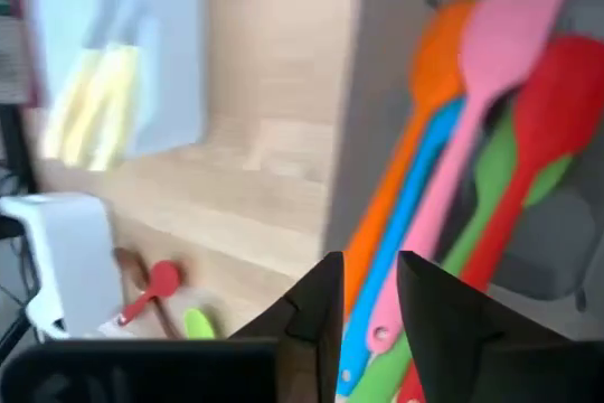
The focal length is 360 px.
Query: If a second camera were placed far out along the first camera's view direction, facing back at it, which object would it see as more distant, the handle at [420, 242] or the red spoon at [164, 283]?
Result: the handle
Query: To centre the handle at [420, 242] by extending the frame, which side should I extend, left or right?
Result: right
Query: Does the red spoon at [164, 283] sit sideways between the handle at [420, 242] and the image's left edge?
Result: yes
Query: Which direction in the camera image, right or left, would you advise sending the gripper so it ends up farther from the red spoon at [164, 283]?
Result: right
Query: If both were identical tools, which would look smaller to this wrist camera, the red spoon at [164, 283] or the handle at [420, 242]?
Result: the red spoon
